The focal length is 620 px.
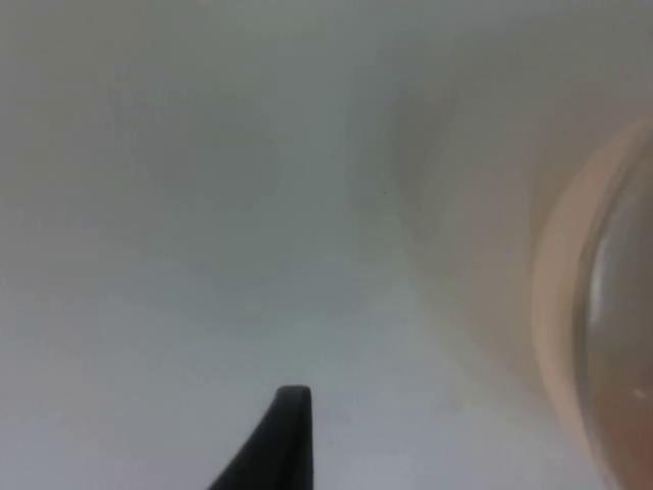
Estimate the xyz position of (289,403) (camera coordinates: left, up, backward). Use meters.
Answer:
(0.007, -0.025, -0.107)

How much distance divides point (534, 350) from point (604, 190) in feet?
0.19

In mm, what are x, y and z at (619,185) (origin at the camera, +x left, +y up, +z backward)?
(-95, 23, -208)

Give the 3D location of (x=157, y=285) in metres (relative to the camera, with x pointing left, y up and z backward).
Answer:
(0.052, -0.009, -0.190)

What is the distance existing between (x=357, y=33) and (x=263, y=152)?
0.05 m

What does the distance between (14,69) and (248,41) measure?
0.219 ft

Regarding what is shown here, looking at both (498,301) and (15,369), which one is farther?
(498,301)

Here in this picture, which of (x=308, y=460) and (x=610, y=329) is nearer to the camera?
(x=308, y=460)

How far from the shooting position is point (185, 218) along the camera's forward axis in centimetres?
19.0

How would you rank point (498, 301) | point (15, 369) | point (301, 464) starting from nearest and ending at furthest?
point (301, 464) → point (15, 369) → point (498, 301)

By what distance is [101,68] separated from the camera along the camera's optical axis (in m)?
0.18

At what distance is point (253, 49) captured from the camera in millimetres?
191

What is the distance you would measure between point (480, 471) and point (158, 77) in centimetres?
16.4

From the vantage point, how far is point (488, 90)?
20.4cm

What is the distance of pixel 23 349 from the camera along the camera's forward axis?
0.606ft

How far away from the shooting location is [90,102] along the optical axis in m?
0.18

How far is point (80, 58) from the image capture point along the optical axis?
182mm

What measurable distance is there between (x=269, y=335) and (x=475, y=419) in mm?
76

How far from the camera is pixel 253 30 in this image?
0.19m

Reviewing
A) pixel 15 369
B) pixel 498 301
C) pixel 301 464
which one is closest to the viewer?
pixel 301 464

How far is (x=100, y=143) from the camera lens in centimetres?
18.5

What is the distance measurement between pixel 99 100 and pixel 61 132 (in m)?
0.01

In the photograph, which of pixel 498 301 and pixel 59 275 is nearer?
pixel 59 275
